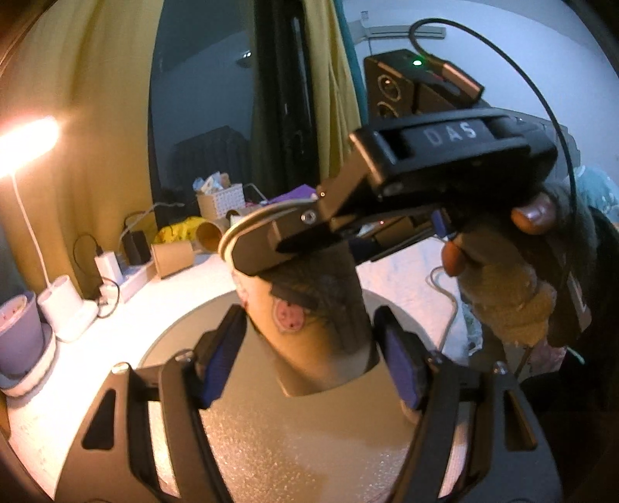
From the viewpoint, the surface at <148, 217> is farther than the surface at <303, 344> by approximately 0.343 meters.
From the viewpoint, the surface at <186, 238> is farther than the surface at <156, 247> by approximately 0.100 meters.
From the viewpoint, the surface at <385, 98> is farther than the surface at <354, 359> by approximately 0.026 meters.
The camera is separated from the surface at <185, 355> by 0.071 meters.
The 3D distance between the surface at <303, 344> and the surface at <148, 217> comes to 0.504 meters.
